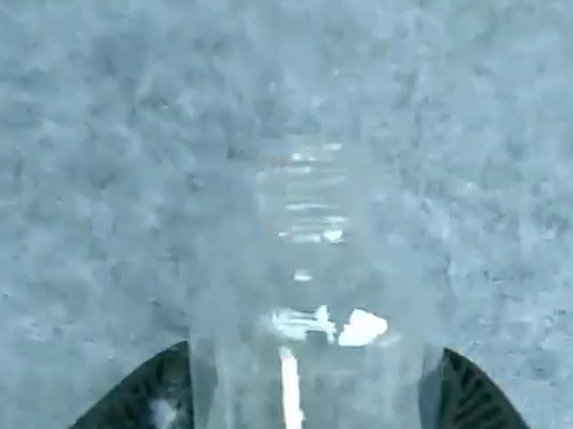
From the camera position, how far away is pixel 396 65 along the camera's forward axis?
0.130m

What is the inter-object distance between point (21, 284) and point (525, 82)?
114 millimetres

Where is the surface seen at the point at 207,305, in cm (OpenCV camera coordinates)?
(-1.7, 2.0, 13.8)

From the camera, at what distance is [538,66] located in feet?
0.432

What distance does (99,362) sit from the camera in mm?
140

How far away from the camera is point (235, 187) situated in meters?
0.134

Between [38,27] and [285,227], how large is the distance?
2.43 inches

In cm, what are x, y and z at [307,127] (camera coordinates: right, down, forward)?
(0.4, -1.8, 13.2)

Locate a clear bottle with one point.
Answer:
[307,229]

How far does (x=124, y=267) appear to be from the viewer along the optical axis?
136 mm

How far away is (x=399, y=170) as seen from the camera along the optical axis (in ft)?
0.441

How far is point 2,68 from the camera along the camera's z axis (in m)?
0.128

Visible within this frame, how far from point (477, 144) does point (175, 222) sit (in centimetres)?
6.6

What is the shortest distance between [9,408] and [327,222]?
0.272 ft

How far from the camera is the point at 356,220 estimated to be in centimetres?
13.4
